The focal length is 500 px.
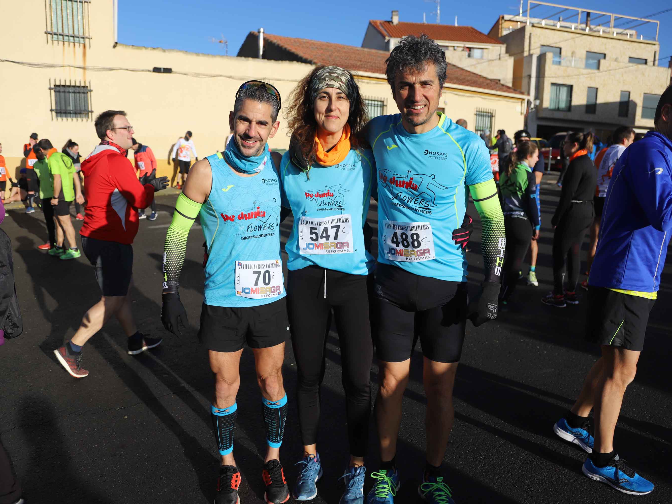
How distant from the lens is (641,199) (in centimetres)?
249

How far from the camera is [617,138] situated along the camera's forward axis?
6.87 meters

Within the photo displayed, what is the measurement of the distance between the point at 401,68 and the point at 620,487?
98.5 inches

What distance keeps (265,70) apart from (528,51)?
25.3 m

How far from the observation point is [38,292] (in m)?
6.37

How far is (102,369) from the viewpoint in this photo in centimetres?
425

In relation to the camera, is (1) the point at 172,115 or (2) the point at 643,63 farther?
(2) the point at 643,63

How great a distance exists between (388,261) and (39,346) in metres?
3.85

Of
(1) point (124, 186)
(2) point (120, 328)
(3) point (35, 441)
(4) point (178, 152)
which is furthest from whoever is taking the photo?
(4) point (178, 152)

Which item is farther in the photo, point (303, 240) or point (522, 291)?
point (522, 291)

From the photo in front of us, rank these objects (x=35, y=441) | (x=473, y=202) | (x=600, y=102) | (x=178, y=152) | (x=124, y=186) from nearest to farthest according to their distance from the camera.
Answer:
(x=473, y=202), (x=35, y=441), (x=124, y=186), (x=178, y=152), (x=600, y=102)

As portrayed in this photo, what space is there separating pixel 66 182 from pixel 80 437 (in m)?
5.91

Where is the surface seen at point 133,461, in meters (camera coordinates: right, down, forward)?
(-1.21, 1.26, 3.00)

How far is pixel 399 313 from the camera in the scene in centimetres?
250

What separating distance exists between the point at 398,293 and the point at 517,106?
26392mm

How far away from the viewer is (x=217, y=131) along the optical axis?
63.1 ft

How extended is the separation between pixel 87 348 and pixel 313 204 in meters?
3.31

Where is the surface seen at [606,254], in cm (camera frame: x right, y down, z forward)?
(148, 1, 272)

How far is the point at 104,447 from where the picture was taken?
313cm

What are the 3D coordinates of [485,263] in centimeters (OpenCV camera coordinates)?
(74, 6, 249)

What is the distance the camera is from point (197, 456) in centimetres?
305

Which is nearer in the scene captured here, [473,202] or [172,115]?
[473,202]

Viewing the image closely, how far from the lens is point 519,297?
6179 mm
